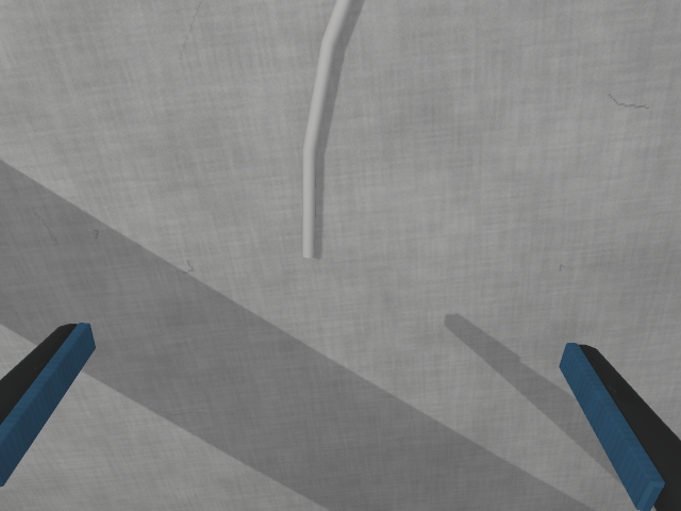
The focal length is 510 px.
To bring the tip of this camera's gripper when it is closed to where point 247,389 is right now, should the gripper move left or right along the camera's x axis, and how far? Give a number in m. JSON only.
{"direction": "left", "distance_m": 0.043}

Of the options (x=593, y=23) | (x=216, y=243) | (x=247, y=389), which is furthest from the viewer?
(x=247, y=389)

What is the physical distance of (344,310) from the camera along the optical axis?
0.22 meters

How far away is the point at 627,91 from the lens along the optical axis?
181mm

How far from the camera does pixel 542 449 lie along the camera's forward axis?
271 millimetres

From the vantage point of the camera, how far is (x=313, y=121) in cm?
17.9

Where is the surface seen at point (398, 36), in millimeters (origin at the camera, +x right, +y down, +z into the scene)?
(19, -73, 170)

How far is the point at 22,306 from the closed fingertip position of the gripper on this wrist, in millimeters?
183

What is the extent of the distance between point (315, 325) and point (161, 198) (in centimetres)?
8.4

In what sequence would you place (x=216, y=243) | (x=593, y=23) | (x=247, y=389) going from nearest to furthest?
(x=593, y=23)
(x=216, y=243)
(x=247, y=389)

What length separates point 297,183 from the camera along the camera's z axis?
0.640 ft

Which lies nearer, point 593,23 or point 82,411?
point 593,23

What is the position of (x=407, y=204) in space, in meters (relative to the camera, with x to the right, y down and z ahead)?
(0.026, -0.020, 0.200)

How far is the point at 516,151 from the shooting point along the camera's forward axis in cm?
19.1

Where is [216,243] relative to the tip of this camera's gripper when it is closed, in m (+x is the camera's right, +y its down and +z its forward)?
(-0.048, -0.021, 0.112)

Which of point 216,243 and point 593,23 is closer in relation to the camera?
point 593,23

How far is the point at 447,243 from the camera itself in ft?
0.69

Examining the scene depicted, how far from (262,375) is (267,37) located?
0.15 metres

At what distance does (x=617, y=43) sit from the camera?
0.17m

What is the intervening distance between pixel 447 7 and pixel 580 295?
0.13 m

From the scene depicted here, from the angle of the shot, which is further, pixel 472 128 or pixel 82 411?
pixel 82 411

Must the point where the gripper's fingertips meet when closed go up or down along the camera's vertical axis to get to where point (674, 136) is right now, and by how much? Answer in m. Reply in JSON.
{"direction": "up", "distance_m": 0.060}

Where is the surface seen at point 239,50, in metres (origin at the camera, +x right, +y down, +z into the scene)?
(-0.034, -0.069, 0.171)

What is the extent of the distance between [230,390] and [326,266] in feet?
0.27

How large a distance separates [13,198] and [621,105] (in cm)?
22.9

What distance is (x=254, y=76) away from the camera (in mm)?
176

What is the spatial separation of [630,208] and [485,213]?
58 millimetres
